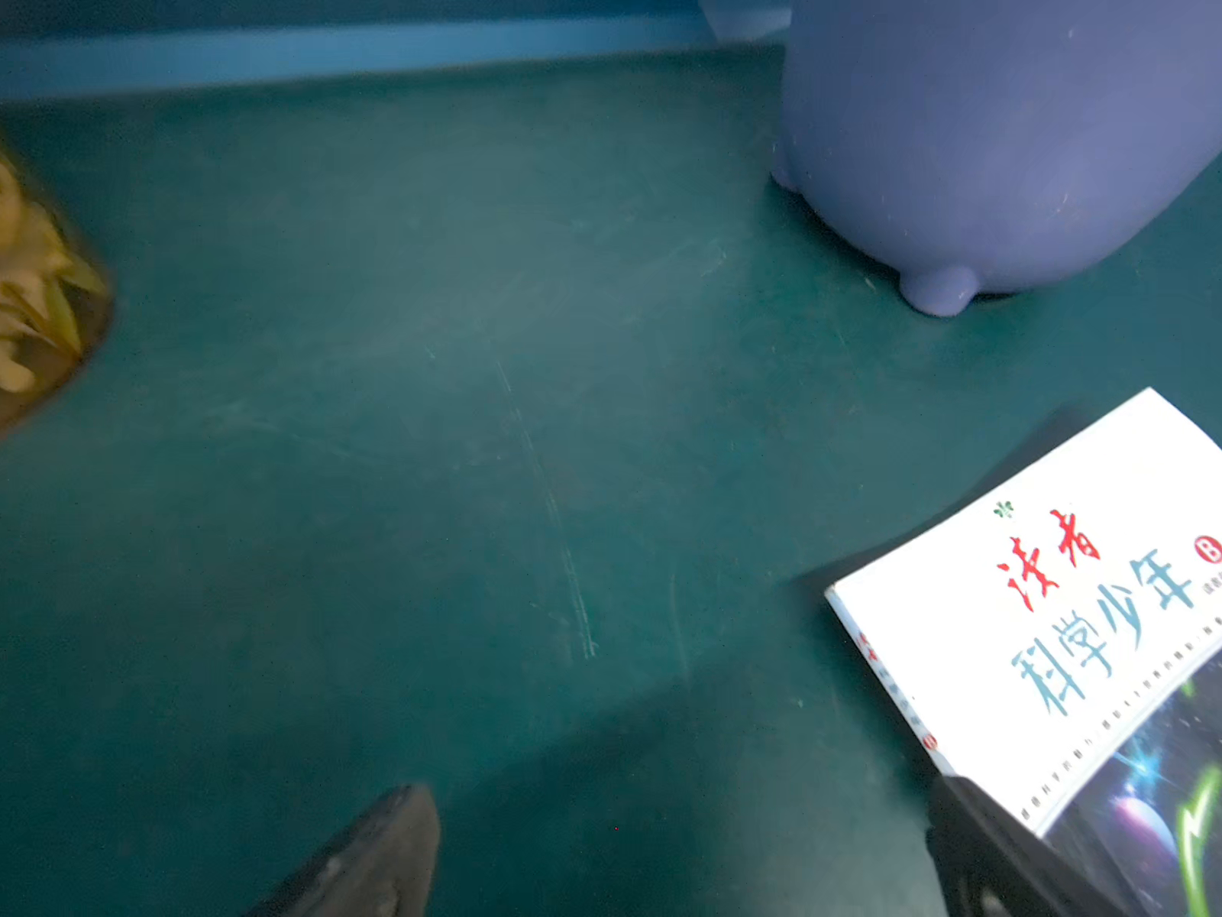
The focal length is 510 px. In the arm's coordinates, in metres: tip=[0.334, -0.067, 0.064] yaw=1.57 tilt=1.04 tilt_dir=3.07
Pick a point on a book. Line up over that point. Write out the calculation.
Book: at (1132, 657)
Where the gripper would land: (662, 781)
Error right in the image ≈ 0.148 m
Error up in the image ≈ 0.032 m
Image right, in the arm's axes = (cos(yaw), sin(yaw)) = (cos(1.57), sin(1.57)) = (0.001, 1.000)
Image up, in the arm's axes = (-sin(yaw), cos(yaw)) = (-1.000, 0.001)
Move = error right × image right + error up × image up = 0.148 × (0.001, 1.000) + 0.032 × (-1.000, 0.001) = (-0.032, 0.148) m
Goal = tip + move = (0.334, -0.067) + (-0.032, 0.148) = (0.302, 0.081) m
Distance to move = √((-0.032)² + 0.148²) = 0.151 m
Lined up before moving (within 0.02 m)? 0.151 ≥ 0.02, so no
